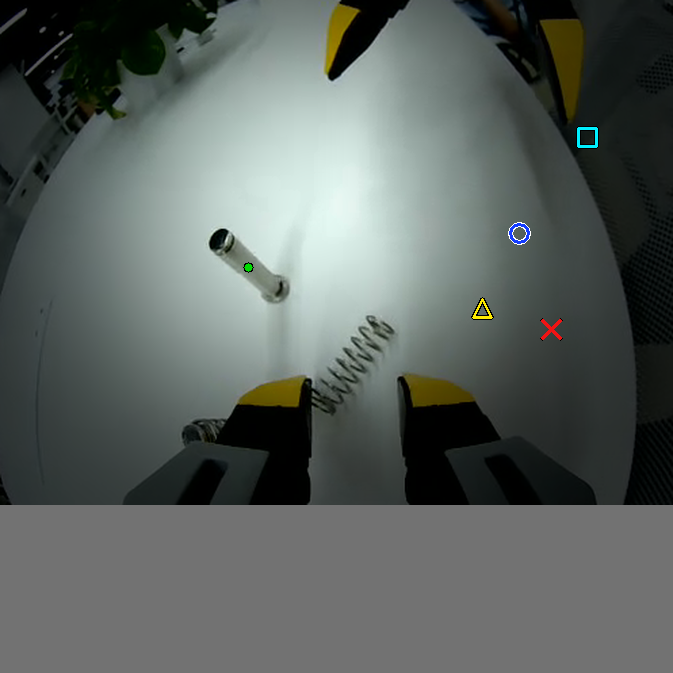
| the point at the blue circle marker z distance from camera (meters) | 0.143 |
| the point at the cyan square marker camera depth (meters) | 0.153 |
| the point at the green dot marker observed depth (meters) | 0.131 |
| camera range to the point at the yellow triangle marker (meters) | 0.132 |
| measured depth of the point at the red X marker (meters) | 0.115 |
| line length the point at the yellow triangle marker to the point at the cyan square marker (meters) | 0.180 |
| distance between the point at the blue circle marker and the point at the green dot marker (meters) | 0.150 |
